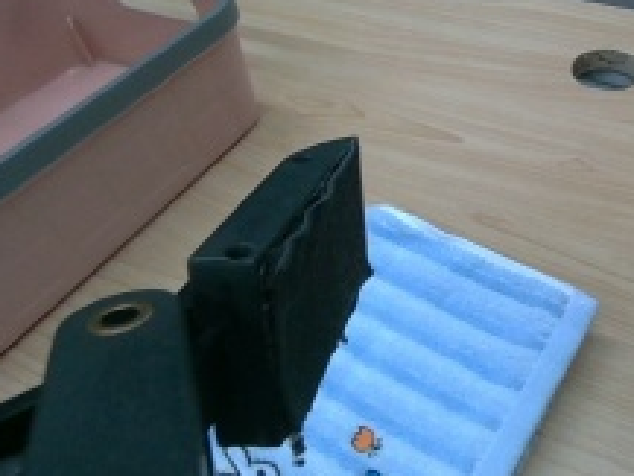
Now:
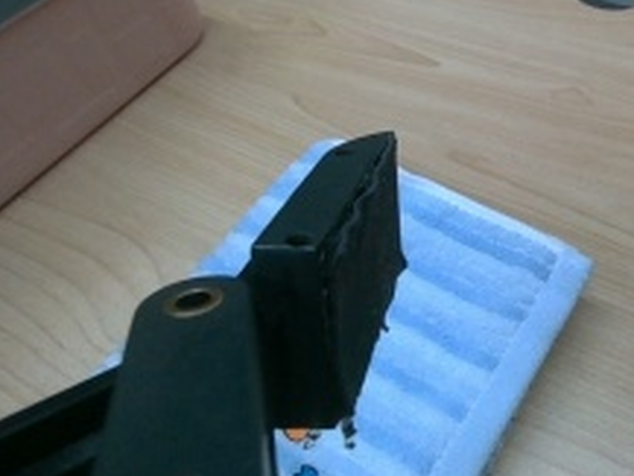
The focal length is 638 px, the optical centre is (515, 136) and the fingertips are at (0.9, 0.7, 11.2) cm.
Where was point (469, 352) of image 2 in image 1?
[499, 377]
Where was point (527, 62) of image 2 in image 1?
[536, 137]
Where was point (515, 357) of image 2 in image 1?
[537, 380]
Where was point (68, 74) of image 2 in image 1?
[156, 155]
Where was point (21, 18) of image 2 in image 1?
[129, 111]
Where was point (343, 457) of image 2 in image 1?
[400, 462]
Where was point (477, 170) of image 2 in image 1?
[499, 230]
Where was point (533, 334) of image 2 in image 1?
[551, 361]
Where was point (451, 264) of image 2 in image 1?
[481, 306]
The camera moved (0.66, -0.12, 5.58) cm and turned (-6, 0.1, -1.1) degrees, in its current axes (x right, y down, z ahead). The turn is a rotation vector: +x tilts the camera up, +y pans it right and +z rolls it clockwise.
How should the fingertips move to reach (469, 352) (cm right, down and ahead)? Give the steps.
In image 1: (499, 377)
Lens distortion: small
With the camera's turn undone = (499, 377) rotated by (6, -0.1, 1.1) degrees = (495, 303)
Parallax in y = 303 − 352 = -49 px
Pixels from centre = 303 − 136 = 167 px
Depth = (focal length × move down − pixels from centre × move ahead) / parallax = (638 × (-0.12) − 167 × 5.58) / (-49) = (-76.56 − 931.86) / (-49) = -1008.42 / (-49) = 20.6 cm
Right of the camera = (x − centre x) × depth / focal length = (469 − 515) × 20.6 / 638 = -1.5 cm
Down from the camera = (y − centre y) × depth / focal length = (352 − 136) × 20.6 / 638 = 7.0 cm
Offset = (right, down, depth) − fingertips = (-1.5, 7.0, 20.6) − (0.9, 0.7, 11.2) = (-2.4, 6.3, 9.4) cm
If I closed now, would that point be between the fingertips? no
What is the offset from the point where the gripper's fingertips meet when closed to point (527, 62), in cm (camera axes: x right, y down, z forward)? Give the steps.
In image 1: (536, 137)
Lens distortion: small, but there's too little parallax to triangulate reliably
Depth by eye ≈ 33.4 cm
Right of the camera = (x − centre x) × depth / focal length = (527 − 515) × 33.4 / 638 = 0.6 cm
Down from the camera = (y − centre y) × depth / focal length = (62 − 136) × 33.4 / 638 = -3.9 cm
Offset = (right, down, depth) − fingertips = (0.6, -3.9, 33.4) − (0.9, 0.7, 11.2) = (-0.3, -4.6, 22.2) cm
If I closed now, would that point be between the fingertips? no
